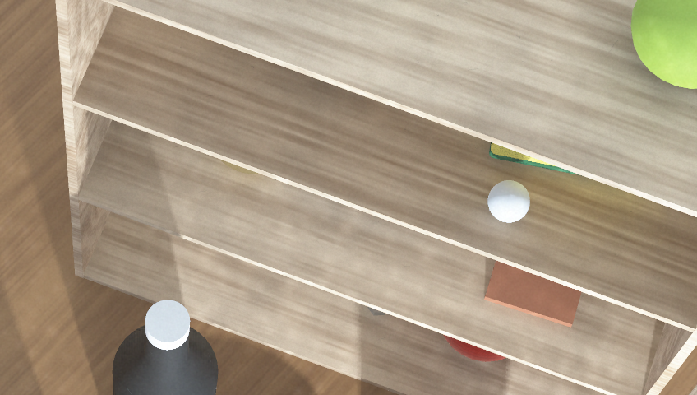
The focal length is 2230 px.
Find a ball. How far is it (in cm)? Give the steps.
Pixel: (509, 201)
Edges: (487, 201), (529, 201)
Apparent span = 529 - 487 = 42 px
Real span: about 2.8 cm
Depth = focal length * real span / apparent span = 2230 * 2.8 / 42 = 148.7 cm
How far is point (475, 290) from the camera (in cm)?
165.7
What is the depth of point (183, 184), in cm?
166.7
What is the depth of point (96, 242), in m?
1.825
